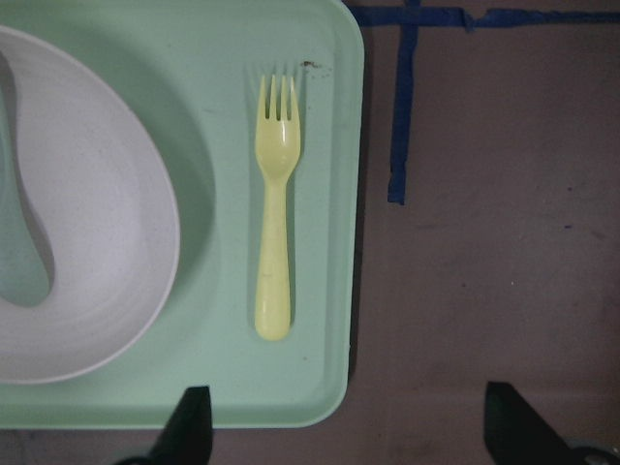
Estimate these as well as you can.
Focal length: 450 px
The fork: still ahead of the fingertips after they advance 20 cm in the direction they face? no
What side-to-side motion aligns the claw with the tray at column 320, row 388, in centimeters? left: 0.8 cm
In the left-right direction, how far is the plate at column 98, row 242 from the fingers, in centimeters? left: 14.0 cm
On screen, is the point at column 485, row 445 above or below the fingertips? below
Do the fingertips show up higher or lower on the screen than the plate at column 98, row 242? lower
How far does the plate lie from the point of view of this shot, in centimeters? approximately 26.6 cm
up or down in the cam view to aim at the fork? up
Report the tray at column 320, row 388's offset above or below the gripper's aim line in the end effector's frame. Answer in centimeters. down: 6.1 cm
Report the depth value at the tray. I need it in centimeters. approximately 30.3 cm
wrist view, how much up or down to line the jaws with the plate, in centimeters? up: 4.1 cm
